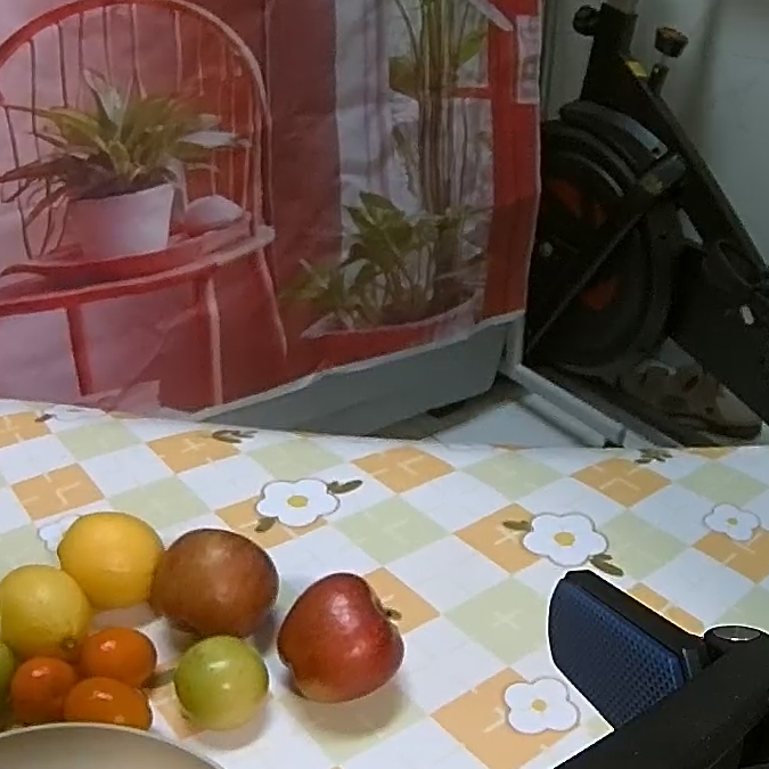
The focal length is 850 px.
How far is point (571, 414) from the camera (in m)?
1.485
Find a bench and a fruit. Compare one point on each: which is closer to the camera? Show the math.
Bench: at (540, 497), depth ≈ 56.3 cm
Fruit: at (218, 583), depth ≈ 44.2 cm
Comparison: 44.2 < 56.3
Closer: fruit
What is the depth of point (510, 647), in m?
0.443
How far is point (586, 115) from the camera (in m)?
1.330
